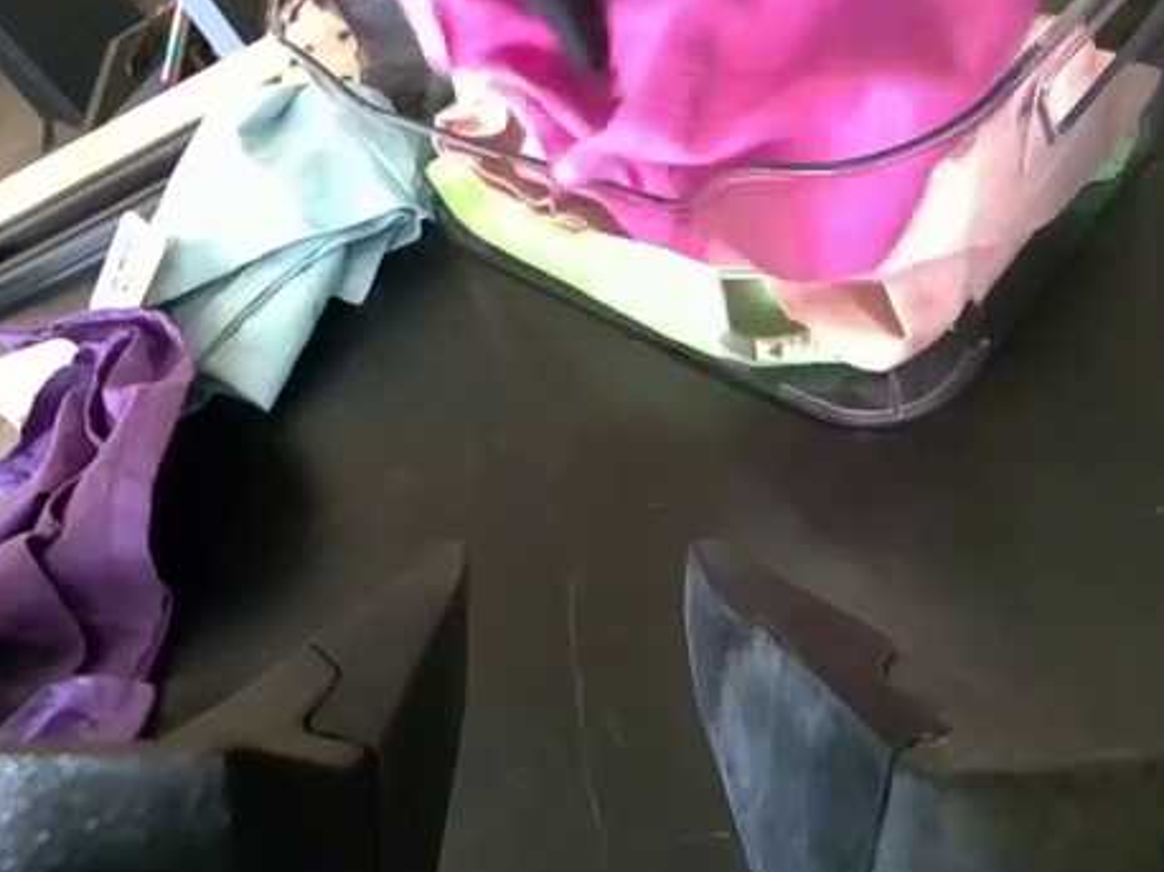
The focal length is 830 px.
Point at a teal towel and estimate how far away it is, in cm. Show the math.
Location: (288, 207)
Edge pixels: (189, 149), (363, 302)
Size in the image = sqrt((363 - 189)^2 + (302 - 149)^2) = 232 px
Actual size: about 10.2 cm
Distance = focal length * actual size / size in the image = 830 * 10.2 / 232 = 36.5 cm
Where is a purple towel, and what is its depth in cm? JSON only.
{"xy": [1, 647], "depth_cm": 25.5}
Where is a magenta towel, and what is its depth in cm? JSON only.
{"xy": [705, 105], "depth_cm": 19.1}
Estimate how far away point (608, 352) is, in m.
0.28
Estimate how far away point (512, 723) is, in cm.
22.6
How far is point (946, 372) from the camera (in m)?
0.23
